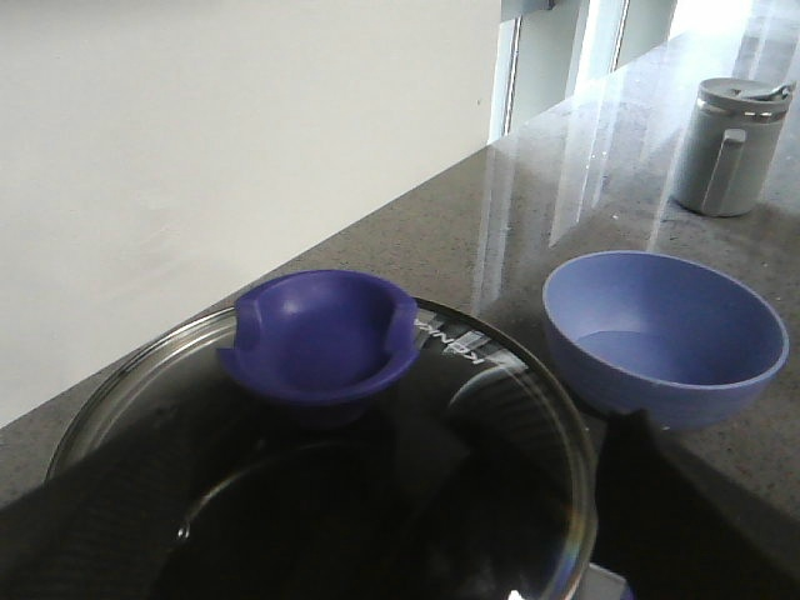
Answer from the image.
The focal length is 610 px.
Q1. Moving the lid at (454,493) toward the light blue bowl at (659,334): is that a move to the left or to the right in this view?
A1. right

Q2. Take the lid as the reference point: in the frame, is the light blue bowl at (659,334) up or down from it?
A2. up

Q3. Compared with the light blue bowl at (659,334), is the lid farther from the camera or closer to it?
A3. closer

